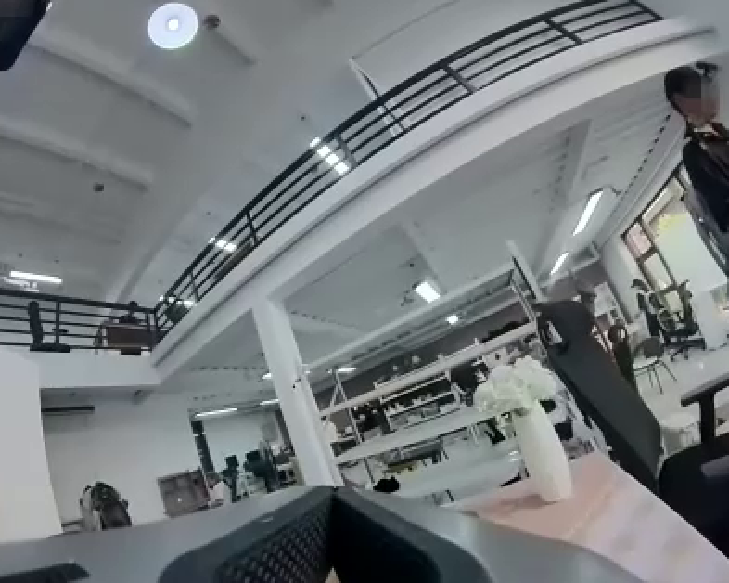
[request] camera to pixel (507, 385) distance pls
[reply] About 0.4 meters.
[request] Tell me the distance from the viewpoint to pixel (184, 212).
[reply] About 4.1 meters.
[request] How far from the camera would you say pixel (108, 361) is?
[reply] About 2.9 meters.
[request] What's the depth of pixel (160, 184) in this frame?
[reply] About 4.5 meters.
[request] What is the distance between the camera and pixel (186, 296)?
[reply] About 4.0 meters.
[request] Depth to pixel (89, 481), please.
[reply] About 2.4 meters.
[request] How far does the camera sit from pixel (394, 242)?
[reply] About 3.1 meters.
